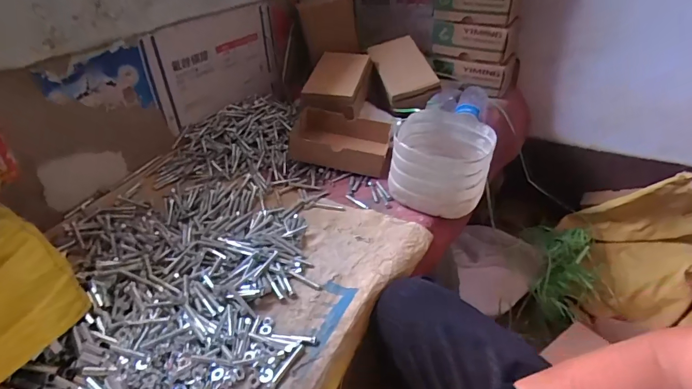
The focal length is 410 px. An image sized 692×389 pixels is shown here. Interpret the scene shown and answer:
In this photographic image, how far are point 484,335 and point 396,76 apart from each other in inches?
30.27

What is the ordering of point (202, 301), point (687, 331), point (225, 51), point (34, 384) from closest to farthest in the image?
point (687, 331) → point (34, 384) → point (202, 301) → point (225, 51)

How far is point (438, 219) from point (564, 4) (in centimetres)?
72.2

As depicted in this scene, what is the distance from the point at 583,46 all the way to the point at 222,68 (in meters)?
0.92

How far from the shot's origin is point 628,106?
107.1 centimetres

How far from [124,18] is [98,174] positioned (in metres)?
0.29

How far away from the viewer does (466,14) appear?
3.375ft

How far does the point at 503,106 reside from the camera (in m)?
1.09

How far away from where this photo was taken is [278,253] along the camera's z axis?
60.1cm

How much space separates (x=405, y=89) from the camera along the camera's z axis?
3.586 feet

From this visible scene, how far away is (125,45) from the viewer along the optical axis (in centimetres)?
73.0

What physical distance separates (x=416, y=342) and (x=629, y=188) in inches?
39.92

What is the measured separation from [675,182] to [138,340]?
107.0 cm

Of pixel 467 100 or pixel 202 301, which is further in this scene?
pixel 467 100

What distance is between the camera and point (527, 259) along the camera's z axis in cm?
103.9

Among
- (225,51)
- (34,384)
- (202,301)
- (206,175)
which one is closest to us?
(34,384)

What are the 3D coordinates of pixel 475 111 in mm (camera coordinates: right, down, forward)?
(281, -180, 889)

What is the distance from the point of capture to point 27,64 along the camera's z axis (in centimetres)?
61.0

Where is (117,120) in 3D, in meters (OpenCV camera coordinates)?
(-0.424, -0.138, 0.759)

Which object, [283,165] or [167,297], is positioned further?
[283,165]

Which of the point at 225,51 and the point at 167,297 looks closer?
the point at 167,297

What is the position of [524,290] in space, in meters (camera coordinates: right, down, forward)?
(0.440, 0.236, 1.006)

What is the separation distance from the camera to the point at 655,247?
1.05 metres
